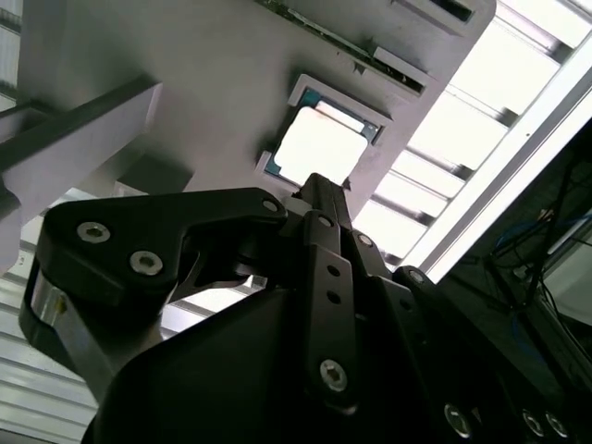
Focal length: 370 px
How far from point <309, 349> is the cpu at pixel <319, 149>? 153 millimetres or so.
How far from point <484, 120> is point <265, 415>? 214 millimetres or so.
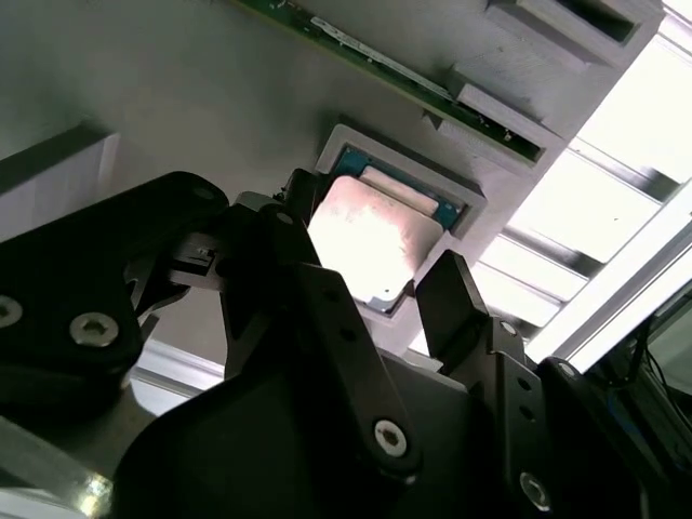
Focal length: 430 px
How far from point <505, 258> is point <368, 388>? 126 millimetres or so.
How far from the cpu at pixel <373, 243> is point <165, 50>? 93 millimetres or so.
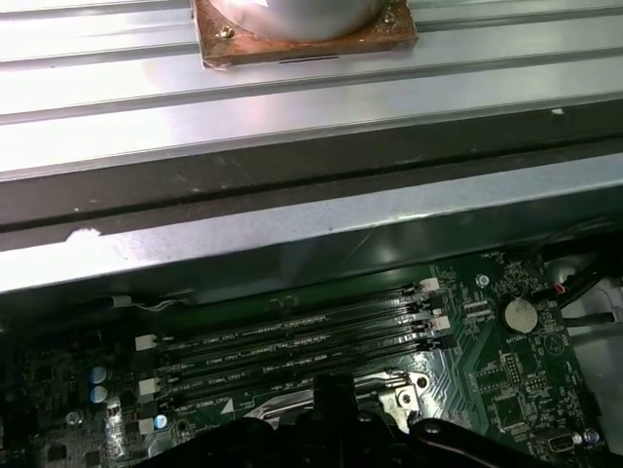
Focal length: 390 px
How far from point <459, 194> is the round coin battery at pixel <518, 314>? 181 millimetres or so.
How far from point <593, 339> is point <156, 384>? 263 millimetres or so.
